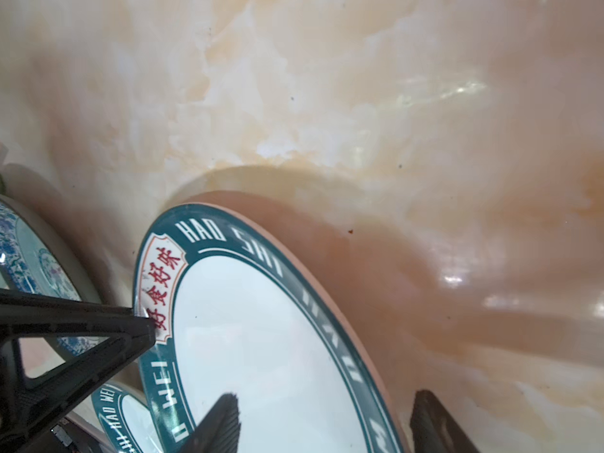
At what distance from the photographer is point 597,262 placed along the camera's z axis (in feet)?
0.241

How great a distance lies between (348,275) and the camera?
11.7 cm

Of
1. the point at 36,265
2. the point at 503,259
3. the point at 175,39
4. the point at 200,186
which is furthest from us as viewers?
the point at 36,265

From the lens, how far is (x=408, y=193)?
0.093 meters

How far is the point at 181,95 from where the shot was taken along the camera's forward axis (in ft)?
0.417

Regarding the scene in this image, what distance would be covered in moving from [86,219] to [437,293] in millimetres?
213

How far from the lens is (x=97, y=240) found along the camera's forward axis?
0.217m

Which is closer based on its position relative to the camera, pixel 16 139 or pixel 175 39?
pixel 175 39

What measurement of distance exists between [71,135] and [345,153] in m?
0.163

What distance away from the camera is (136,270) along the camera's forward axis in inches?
6.98

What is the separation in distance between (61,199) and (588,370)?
276 mm

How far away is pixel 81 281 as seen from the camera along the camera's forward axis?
22.1cm

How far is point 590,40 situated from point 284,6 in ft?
0.243

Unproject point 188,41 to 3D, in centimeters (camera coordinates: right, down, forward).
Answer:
(-3.9, -6.0, 11.6)

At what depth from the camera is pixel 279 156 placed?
11.3cm

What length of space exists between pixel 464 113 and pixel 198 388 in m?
0.189

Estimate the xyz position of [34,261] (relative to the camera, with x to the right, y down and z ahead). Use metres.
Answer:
(-0.222, 0.028, 0.287)

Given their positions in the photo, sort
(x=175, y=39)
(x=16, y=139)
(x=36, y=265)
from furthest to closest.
(x=36, y=265)
(x=16, y=139)
(x=175, y=39)

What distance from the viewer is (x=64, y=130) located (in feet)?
0.609

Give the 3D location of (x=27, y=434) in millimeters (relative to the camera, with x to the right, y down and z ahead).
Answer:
(-122, 87, 154)

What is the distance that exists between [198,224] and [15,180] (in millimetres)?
205

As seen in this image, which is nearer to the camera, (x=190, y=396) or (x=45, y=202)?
(x=190, y=396)

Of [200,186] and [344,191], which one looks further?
[200,186]
